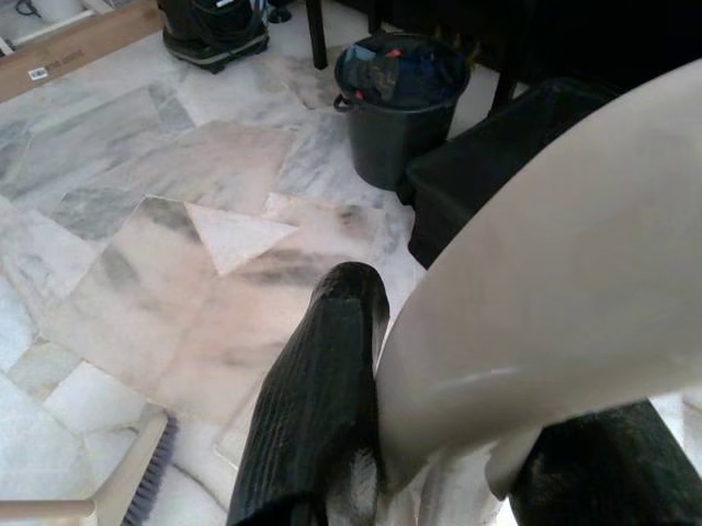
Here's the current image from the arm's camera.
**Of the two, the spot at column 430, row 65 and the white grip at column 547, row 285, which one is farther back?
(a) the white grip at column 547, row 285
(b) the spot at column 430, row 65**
(b)

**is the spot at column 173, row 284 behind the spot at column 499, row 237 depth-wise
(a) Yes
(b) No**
(a)

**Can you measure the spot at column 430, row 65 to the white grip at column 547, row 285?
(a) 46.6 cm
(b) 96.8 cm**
(b)

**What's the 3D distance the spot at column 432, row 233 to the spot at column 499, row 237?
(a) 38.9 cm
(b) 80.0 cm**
(b)

